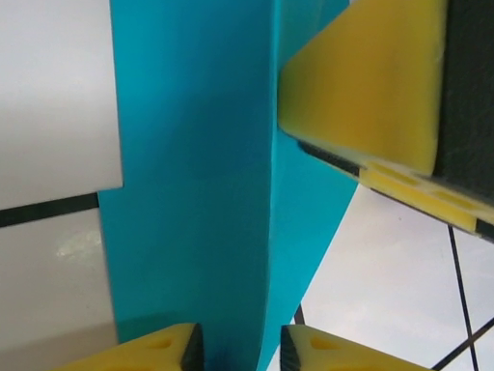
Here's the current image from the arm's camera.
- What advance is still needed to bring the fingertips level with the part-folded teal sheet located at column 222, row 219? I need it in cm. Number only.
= 2.2
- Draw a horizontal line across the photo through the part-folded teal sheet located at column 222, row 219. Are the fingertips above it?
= No.
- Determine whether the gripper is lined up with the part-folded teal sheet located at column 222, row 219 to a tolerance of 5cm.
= Yes.
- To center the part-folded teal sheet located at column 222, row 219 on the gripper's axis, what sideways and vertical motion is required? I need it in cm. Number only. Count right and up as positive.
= (-0.5, 2.2)
